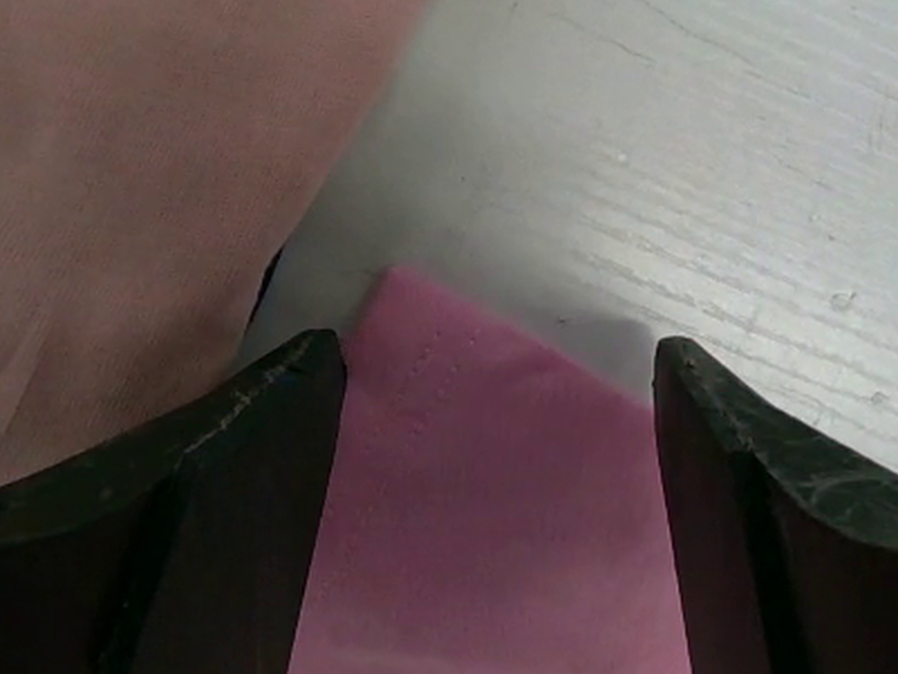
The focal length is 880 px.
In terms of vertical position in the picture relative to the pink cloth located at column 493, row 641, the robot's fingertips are further up.
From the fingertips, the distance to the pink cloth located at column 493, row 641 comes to 55 mm.
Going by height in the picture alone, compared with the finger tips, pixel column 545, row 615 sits lower.
